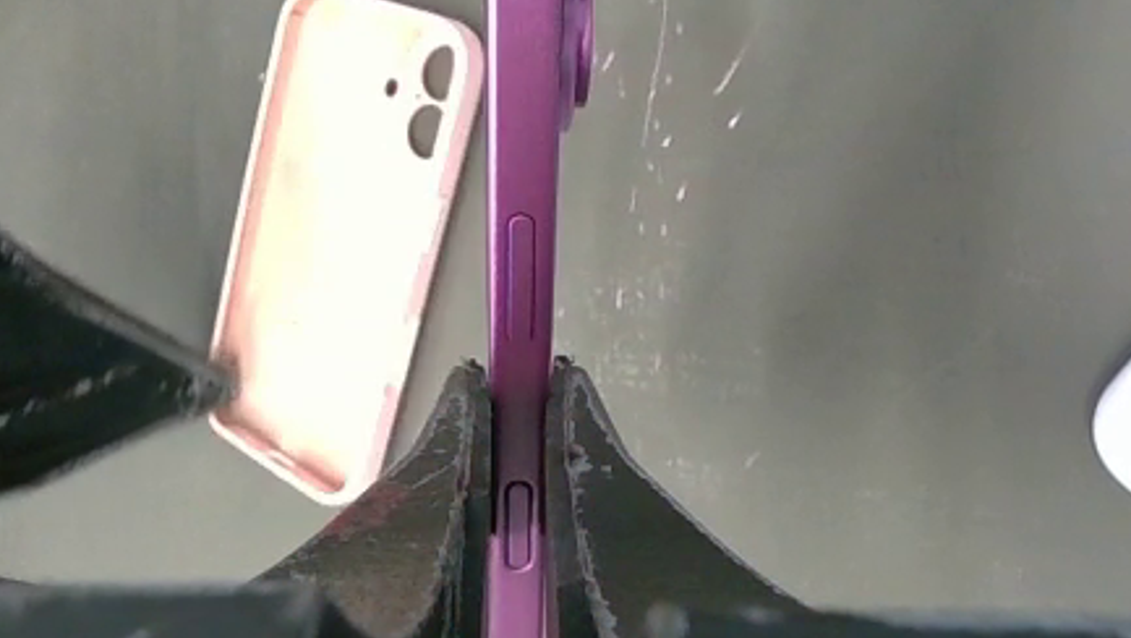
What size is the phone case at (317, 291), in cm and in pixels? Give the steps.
Real size ≈ 15.5 cm
Endpoints: (271, 470), (393, 5)
Size in pixels = √((393 - 271)² + (470 - 5)²) = 481 px
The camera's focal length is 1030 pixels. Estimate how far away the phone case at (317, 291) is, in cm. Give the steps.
Depth = focal length × real size / size in pixels = 1030 × 15.5 / 481 = 33.2 cm
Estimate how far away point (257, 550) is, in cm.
34.9
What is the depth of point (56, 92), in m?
0.406
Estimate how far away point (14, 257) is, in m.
0.271
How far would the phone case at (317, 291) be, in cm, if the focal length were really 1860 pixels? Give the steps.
Depth = focal length × real size / size in pixels = 1860 × 15.5 / 481 = 59.9 cm
